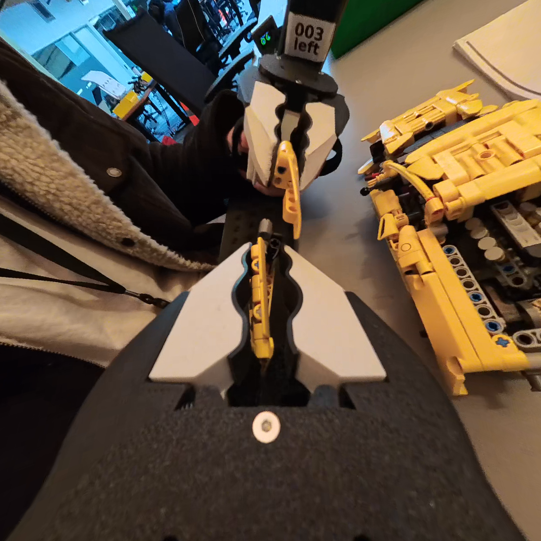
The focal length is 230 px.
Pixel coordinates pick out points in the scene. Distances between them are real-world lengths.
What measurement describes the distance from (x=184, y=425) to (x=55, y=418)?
250 mm

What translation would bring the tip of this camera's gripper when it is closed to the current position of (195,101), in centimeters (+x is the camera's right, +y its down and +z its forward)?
(-31.9, -71.0, 81.9)

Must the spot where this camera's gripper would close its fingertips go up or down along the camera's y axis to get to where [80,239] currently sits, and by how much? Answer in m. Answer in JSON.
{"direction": "up", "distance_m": 0.020}

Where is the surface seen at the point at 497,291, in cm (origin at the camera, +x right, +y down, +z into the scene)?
(13.6, 1.2, 13.7)

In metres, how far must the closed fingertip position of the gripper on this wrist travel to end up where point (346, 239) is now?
0.117

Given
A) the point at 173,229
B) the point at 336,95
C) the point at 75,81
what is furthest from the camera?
the point at 75,81

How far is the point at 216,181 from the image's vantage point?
0.338m

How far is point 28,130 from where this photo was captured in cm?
19.6

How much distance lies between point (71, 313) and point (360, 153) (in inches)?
14.69

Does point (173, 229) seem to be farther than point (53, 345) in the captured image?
Yes

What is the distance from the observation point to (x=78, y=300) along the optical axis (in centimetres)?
24.3

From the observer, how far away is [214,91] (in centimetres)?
84.8

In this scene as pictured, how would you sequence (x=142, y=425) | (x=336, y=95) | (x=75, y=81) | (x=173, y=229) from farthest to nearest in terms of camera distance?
(x=75, y=81) > (x=173, y=229) > (x=336, y=95) > (x=142, y=425)

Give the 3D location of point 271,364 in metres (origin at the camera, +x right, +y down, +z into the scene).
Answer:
(0.001, 0.081, 0.195)

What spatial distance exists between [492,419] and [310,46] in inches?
11.94

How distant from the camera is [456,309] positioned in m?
0.121

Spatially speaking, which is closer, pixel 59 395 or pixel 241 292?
pixel 241 292

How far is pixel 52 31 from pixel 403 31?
6827 millimetres

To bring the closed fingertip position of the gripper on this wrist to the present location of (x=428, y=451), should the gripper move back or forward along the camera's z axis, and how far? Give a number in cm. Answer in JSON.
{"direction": "back", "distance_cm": 10.3}

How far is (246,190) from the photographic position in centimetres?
34.5

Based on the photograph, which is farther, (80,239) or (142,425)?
(80,239)

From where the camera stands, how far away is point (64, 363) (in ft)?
0.719

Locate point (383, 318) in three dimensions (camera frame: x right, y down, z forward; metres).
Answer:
(0.091, 0.038, 0.182)

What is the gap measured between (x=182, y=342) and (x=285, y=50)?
0.264 m

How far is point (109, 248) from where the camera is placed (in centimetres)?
27.8

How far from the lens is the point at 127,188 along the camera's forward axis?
0.920 feet

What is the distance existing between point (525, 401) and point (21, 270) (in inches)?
15.65
